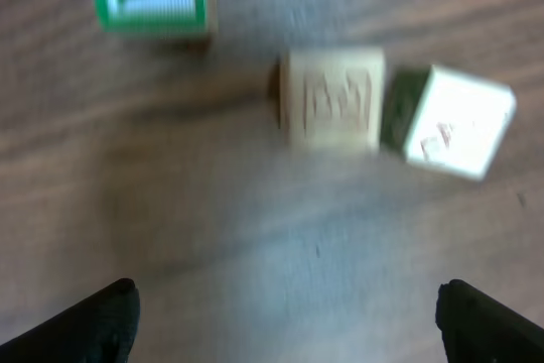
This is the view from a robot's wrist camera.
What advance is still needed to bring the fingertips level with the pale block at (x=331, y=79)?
approx. 1.4 inches
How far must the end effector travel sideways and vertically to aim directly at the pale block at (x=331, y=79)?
0.6 inches right; 2.2 inches up
